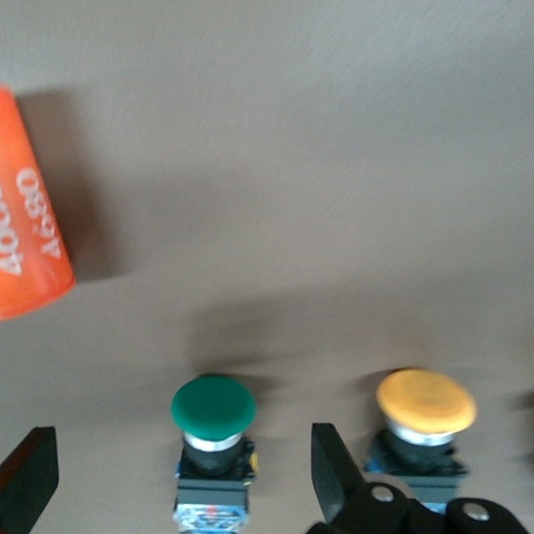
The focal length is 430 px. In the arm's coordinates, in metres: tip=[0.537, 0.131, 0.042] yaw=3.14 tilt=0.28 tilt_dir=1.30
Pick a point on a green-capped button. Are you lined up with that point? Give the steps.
Green-capped button: at (214, 406)
Where the gripper would land: (200, 362)
Error right in the image ≈ 0.008 m
Error up in the image ≈ -0.011 m
Image right, in the arm's axes = (cos(yaw), sin(yaw)) = (cos(3.14), sin(3.14)) = (-1.000, 0.002)
Image up, in the arm's axes = (-sin(yaw), cos(yaw)) = (-0.002, -1.000)
Move = error right × image right + error up × image up = 0.008 × (-1.000, 0.002) + (-0.011) × (-0.002, -1.000) = (-0.008, 0.011) m
New position = tip + move = (0.537, 0.131) + (-0.008, 0.011) = (0.529, 0.142) m
Length of the move = √((-0.008)² + 0.011²) = 0.014 m
Lined up (within 0.02 m)? 0.014 < 0.02, so yes
